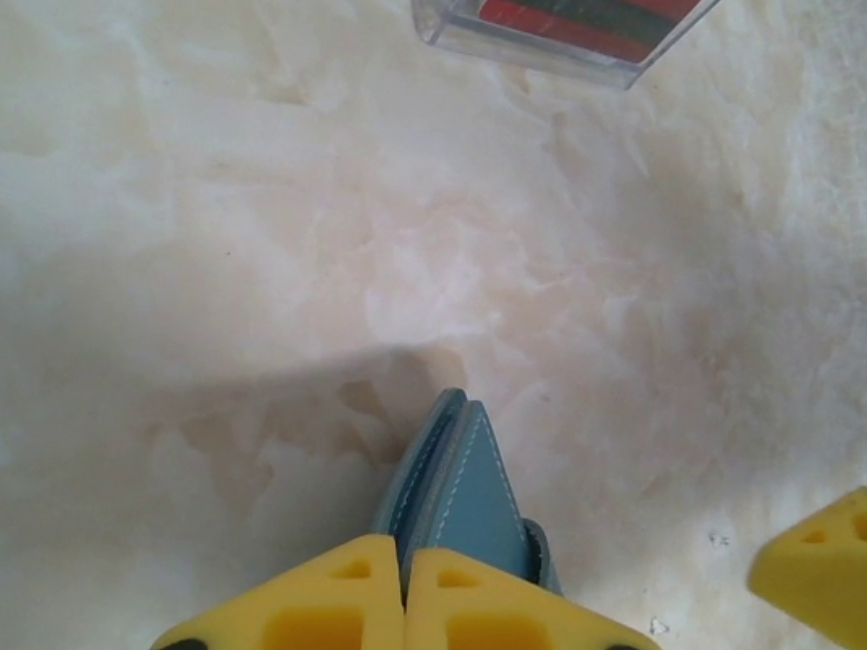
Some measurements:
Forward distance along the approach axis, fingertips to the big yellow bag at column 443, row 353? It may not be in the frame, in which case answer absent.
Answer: absent
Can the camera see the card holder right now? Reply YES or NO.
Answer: YES.
